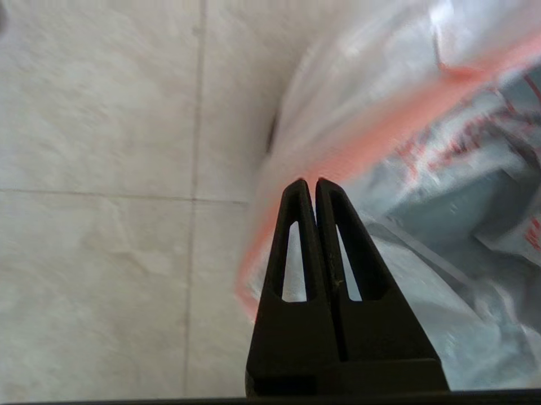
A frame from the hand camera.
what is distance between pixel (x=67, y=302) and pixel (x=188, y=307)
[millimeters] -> Somewhere around 156 mm.
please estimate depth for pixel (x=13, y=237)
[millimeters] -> That's 451 mm.
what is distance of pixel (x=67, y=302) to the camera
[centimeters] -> Looks like 48.6 cm.
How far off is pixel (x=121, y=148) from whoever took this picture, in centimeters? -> It's roughly 43.6 cm from the lens.
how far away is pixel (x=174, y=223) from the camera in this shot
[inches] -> Maybe 18.5 in.
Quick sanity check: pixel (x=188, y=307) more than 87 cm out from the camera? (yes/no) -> No
